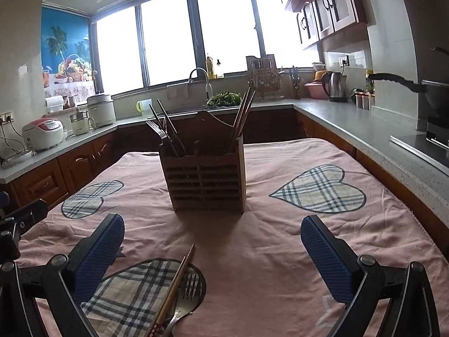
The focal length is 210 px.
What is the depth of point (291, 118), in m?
1.424
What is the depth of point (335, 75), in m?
1.295
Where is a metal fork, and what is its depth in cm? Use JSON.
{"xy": [190, 293], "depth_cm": 22.0}
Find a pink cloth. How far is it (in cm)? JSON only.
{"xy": [268, 308], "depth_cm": 18.2}
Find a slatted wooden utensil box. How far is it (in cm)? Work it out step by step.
Position in the image: (199, 182)
Edges: (166, 182), (245, 174)
Size in pixels = √((245 - 166)² + (182 - 174)²) = 79 px
Actual size ≈ 14.9 cm
Depth = focal length · actual size / size in pixels = 210 · 14.9 / 79 = 39.6 cm
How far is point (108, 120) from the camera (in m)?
1.796
